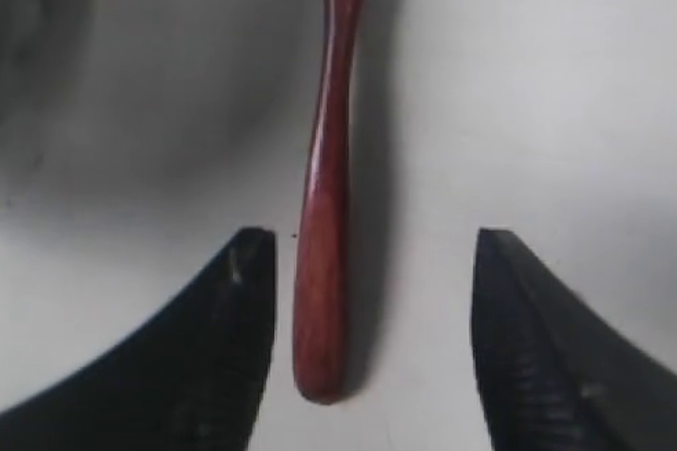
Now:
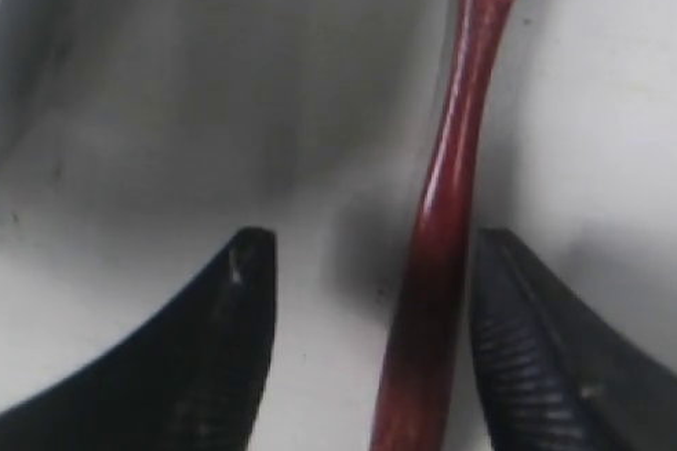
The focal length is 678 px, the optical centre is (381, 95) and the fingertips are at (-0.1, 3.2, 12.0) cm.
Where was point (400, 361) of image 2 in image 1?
[305, 285]
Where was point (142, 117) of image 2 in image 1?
[97, 111]
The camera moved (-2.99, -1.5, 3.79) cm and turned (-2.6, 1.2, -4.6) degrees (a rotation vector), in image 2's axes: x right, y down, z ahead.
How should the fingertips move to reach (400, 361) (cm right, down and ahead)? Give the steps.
Match in image 1: (305, 285)
Lens distortion: small
With the camera's turn undone = (305, 285) rotated by (2.6, -1.2, 4.6) degrees = (278, 246)
Shift in x = 278 - 400 = -122 px
Pixels from centre = 278 - 381 = -103 px
Depth = (focal length * move right - pixels from centre * move ahead) / shift = (678 * (-2.99) - (-103) * 3.79) / (-122) = (-2027.22 - (-390.37)) / (-122) = -1636.85 / (-122) = 13.4 cm
Right of the camera = (x - centre x) * depth / focal length = (400 - 381) * 13.4 / 678 = 0.4 cm
Down from the camera = (y - centre y) * depth / focal length = (361 - 95) * 13.4 / 678 = 5.3 cm
From the fingertips = (right, down, depth) - fingertips = (0.4, 5.3, 13.4) - (-0.1, 3.2, 12.0) = (0.5, 2.1, 1.4) cm
Would the fingertips close on that exact spot? no
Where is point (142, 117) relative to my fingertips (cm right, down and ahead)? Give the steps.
Match in image 1: (97, 111)
Lens distortion: small
With the camera's turn undone = (97, 111) rotated by (2.6, -1.2, 4.6) degrees = (81, 57)
Shift in x = 81 - 142 = -61 px
Pixels from centre = 81 - 381 = -300 px
Depth = (focal length * move right - pixels from centre * move ahead) / shift = (678 * (-2.99) - (-300) * 3.79) / (-61) = (-2027.22 - (-1137)) / (-61) = -890.22 / (-61) = 14.6 cm
Right of the camera = (x - centre x) * depth / focal length = (142 - 381) * 14.6 / 678 = -5.1 cm
Down from the camera = (y - centre y) * depth / focal length = (117 - 95) * 14.6 / 678 = 0.5 cm
From the fingertips = (right, down, depth) - fingertips = (-5.1, 0.5, 14.6) - (-0.1, 3.2, 12.0) = (-5.0, -2.7, 2.6) cm
Would the fingertips close on that exact spot? no
